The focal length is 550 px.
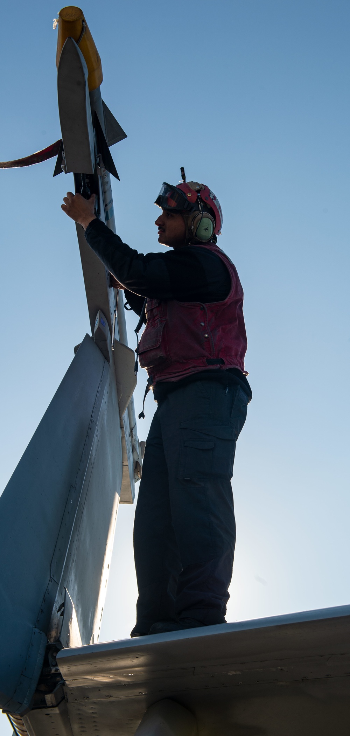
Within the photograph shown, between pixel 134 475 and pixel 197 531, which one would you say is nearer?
pixel 197 531

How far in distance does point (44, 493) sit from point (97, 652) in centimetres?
102

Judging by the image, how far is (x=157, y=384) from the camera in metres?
2.86

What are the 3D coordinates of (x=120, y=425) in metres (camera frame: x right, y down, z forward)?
(-0.57, 0.61, 5.79)

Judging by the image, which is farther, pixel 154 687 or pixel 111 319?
pixel 111 319

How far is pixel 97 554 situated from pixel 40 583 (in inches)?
66.3

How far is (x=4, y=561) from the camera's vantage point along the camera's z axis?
6.98ft

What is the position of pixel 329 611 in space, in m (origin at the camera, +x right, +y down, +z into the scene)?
(0.42, 0.66, 1.48)

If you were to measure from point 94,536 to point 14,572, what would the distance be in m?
1.74

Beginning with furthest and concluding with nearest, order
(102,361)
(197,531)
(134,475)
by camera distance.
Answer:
(134,475) → (102,361) → (197,531)

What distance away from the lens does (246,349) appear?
9.75 ft

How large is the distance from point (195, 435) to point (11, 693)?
1.20 m

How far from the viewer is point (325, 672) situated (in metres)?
1.64

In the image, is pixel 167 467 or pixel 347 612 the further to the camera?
pixel 167 467

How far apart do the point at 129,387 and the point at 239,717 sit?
131 inches

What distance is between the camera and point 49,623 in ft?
7.73

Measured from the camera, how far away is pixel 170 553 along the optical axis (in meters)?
2.62

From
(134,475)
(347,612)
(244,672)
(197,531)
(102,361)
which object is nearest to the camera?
(347,612)

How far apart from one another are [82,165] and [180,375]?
1.82 metres

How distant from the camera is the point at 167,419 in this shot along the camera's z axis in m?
2.67

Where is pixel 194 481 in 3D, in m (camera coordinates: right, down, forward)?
(0.08, 0.48, 2.33)

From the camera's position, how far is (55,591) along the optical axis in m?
2.54

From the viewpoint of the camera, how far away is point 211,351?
2.76 meters
